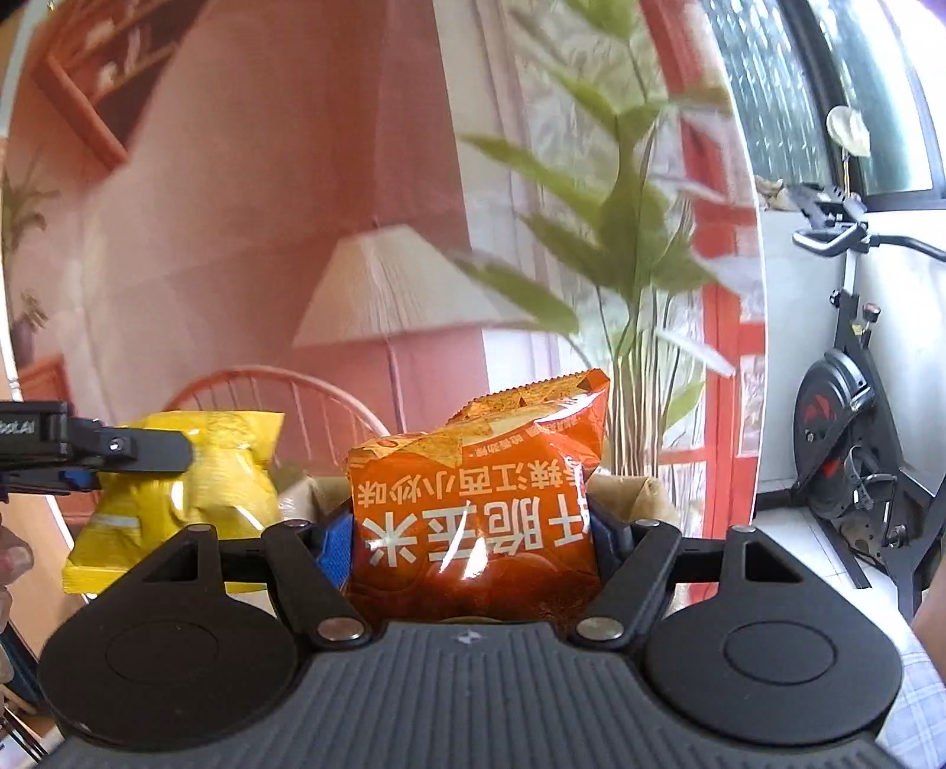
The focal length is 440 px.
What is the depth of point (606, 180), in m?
0.447
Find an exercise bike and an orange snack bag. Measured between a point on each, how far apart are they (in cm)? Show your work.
Exercise bike: pixel (832, 412), depth ≈ 92.9 cm
Orange snack bag: pixel (471, 513), depth ≈ 10.7 cm
Difference in the image plane ≈ 101.8 cm
Depth difference = 92.9 - 10.7 = 82.2 cm
Distance = √(difference in the image plane² + depth difference²) = √(101.8² + 82.2²) = 130.8 cm
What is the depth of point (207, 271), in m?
0.462
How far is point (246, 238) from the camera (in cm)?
45.3
